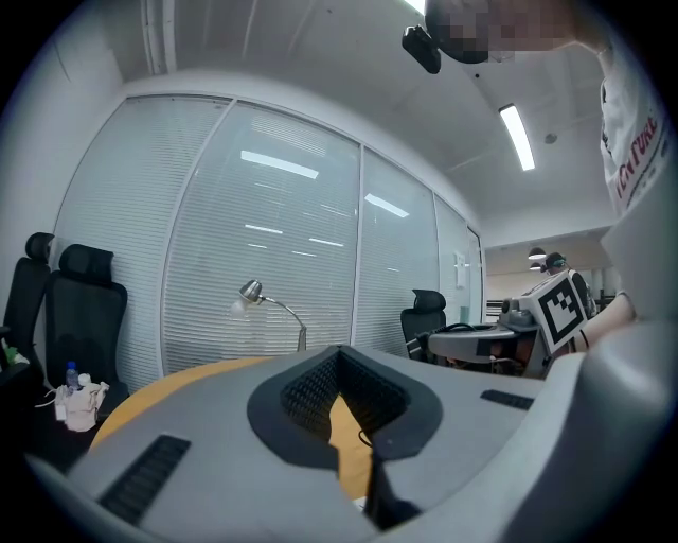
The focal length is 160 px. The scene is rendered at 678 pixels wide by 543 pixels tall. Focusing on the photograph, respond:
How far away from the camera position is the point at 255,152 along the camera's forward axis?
0.782m

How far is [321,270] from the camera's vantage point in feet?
3.031

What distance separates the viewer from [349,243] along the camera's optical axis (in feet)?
3.376

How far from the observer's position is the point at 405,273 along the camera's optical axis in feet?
4.137

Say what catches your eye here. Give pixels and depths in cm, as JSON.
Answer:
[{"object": "lamp", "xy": [251, 290], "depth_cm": 42.2}]

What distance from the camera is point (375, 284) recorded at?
109.9 cm

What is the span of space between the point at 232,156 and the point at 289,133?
0.440m

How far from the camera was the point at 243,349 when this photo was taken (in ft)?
2.258

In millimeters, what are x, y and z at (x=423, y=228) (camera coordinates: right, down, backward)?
(855, -409, -1464)

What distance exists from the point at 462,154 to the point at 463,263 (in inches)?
69.44

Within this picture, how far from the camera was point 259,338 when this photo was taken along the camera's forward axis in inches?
28.80

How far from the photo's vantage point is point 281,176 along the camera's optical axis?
2.792ft

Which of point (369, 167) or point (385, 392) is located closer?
point (385, 392)

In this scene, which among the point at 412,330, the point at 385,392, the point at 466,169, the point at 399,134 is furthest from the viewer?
the point at 466,169

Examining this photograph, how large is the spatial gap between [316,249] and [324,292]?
0.253 meters

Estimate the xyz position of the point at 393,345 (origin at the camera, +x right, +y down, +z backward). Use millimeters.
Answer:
(434, 593, -1139)

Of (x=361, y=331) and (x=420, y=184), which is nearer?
(x=361, y=331)

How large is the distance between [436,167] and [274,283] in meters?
2.586
